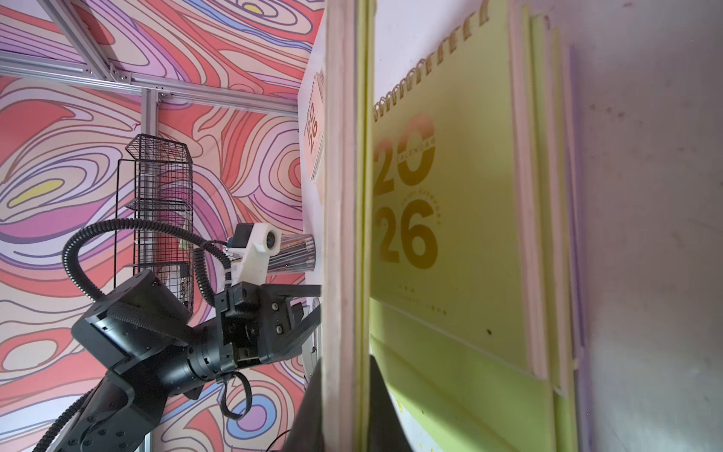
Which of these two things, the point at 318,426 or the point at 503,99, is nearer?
the point at 318,426

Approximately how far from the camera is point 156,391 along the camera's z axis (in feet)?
0.834

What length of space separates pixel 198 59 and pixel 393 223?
70.1 centimetres

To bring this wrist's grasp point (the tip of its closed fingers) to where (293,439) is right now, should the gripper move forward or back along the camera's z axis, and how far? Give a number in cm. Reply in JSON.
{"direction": "back", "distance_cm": 3.5}

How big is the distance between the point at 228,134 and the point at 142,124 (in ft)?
0.645

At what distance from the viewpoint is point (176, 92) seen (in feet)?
2.201

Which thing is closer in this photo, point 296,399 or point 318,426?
point 318,426

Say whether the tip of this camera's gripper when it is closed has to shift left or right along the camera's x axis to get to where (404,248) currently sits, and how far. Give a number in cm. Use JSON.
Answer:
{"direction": "right", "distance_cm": 3.3}

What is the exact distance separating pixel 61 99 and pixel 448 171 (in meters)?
0.906

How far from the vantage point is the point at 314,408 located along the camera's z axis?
0.221 feet

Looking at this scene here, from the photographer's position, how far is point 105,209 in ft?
1.972

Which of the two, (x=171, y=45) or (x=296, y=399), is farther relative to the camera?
(x=296, y=399)

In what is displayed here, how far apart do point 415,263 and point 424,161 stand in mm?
54

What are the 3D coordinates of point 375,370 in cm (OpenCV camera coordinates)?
(0.8, 4.4, 8.3)

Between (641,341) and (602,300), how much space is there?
17 mm

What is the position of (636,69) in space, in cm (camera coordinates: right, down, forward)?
(11.7, -5.9, 10.3)

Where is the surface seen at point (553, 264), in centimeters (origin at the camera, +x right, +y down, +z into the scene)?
(7.9, 1.4, 9.8)

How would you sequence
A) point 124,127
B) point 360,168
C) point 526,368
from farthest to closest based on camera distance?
point 124,127, point 526,368, point 360,168

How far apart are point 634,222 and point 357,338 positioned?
12.7 centimetres

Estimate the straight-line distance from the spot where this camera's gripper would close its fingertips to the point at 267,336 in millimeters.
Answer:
174

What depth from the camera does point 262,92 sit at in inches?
29.04

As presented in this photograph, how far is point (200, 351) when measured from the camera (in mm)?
252

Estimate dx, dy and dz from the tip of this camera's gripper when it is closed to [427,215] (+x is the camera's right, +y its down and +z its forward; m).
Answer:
(0.042, -0.056, 0.043)

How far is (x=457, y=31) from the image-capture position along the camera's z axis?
11.7cm

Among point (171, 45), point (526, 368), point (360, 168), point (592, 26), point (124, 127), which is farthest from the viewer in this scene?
point (124, 127)

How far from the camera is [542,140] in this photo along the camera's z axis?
0.099 meters

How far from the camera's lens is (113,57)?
23.18 inches
